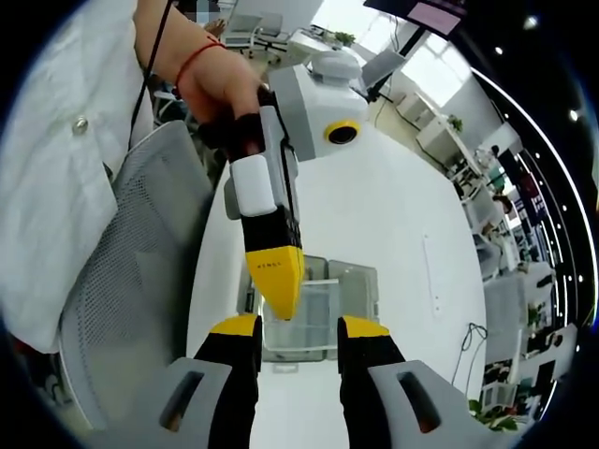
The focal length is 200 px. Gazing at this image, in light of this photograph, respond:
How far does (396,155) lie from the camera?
0.70 meters

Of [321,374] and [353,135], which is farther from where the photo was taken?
[321,374]

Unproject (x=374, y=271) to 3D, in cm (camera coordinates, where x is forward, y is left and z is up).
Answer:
(35.7, -14.4, -8.3)

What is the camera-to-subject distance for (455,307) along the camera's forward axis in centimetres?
48.1

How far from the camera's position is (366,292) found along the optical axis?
338 mm

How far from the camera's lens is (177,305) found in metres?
0.25

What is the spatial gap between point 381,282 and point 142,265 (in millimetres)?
433

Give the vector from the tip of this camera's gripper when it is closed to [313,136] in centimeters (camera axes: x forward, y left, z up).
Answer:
(1.1, -0.6, 13.1)

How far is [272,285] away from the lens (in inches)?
3.88

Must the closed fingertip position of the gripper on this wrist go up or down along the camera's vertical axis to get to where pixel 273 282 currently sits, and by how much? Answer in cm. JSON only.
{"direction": "up", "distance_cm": 3.4}

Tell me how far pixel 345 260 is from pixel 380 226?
0.15 metres

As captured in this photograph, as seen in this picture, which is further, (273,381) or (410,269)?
(410,269)

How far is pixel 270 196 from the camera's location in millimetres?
96

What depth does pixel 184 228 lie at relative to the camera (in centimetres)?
27.5

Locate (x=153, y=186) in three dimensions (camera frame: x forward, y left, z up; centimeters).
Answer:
(19.2, 18.2, 5.2)

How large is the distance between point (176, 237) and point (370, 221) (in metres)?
0.41

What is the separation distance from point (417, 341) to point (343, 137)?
1.605ft

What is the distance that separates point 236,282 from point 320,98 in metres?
0.27

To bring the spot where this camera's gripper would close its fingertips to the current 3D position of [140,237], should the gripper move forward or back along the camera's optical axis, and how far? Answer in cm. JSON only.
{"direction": "forward", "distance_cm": 5.9}

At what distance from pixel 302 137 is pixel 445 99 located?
5696 millimetres

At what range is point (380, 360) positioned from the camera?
61mm

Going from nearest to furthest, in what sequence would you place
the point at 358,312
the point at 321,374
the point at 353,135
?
the point at 353,135 < the point at 321,374 < the point at 358,312

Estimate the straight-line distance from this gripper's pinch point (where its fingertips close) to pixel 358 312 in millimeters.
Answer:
231

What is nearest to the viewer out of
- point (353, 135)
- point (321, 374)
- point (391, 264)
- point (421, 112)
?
point (353, 135)

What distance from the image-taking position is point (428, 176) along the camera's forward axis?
0.78 metres

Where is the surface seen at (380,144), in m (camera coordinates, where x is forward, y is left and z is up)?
(0.680, -0.314, 0.330)

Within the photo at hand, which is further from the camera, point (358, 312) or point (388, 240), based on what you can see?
point (388, 240)
